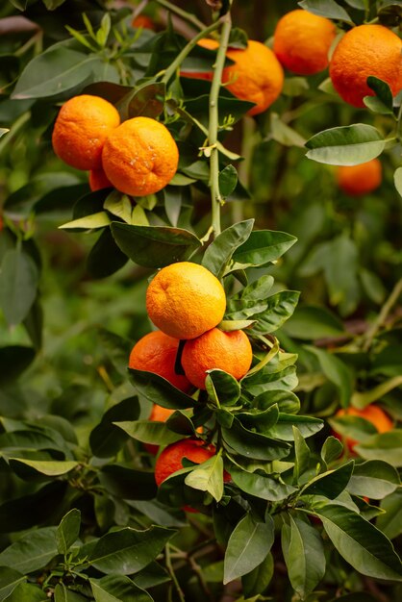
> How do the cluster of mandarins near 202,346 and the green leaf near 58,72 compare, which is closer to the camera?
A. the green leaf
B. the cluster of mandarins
B.
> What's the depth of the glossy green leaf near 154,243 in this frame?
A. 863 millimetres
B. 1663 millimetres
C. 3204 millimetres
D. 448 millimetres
A.
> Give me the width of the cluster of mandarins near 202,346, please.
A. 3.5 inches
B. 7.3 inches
A.
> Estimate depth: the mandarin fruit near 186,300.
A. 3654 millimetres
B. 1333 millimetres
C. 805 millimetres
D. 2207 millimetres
C.
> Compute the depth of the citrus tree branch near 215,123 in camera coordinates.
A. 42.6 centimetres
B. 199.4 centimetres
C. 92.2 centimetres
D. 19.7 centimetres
C.
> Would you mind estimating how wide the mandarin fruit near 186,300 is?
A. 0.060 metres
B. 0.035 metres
A.
